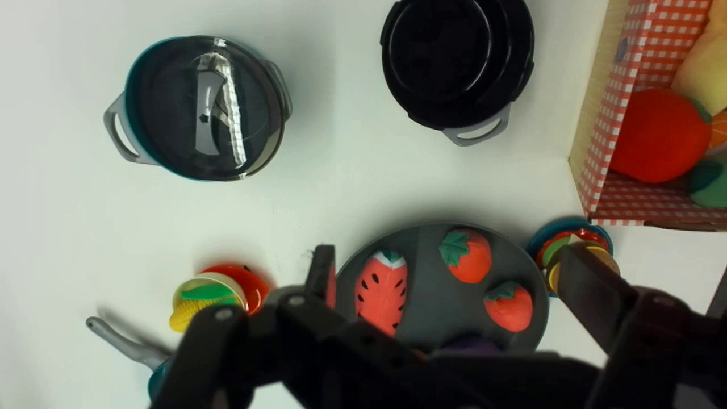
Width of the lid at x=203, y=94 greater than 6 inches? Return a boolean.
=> False
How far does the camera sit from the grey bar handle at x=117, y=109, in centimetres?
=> 32.5 centimetres
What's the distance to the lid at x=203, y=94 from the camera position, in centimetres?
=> 30.6 centimetres
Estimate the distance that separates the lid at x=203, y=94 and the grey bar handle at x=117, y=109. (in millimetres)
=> 77 millimetres
